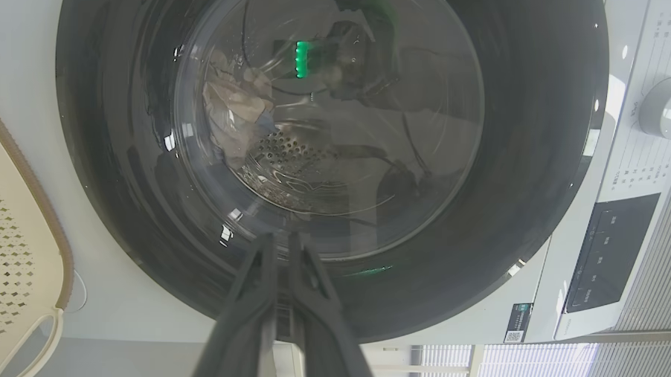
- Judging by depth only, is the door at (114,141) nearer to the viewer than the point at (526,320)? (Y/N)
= Y
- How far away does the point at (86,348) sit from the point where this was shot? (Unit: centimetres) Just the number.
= 48.0
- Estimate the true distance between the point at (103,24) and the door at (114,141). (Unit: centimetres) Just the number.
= 10.4
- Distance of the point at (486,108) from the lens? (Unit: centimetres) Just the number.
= 36.9
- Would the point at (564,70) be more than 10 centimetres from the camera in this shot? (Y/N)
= Y
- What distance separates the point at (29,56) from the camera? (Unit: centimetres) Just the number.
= 33.5
